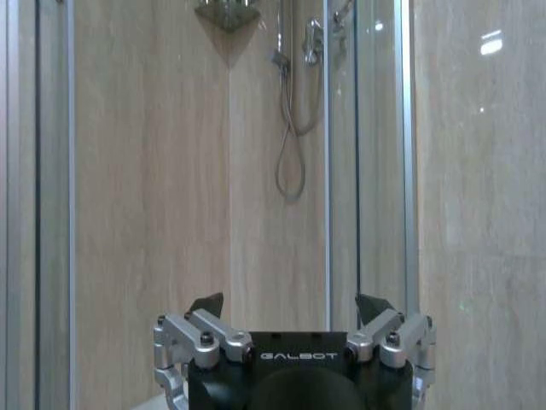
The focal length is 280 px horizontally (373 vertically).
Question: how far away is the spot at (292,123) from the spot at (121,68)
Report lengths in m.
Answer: 0.668 metres

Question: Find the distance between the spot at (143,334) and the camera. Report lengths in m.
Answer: 1.065 metres

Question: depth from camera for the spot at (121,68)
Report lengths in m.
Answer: 1.024 metres

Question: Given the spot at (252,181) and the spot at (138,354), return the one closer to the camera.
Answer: the spot at (138,354)

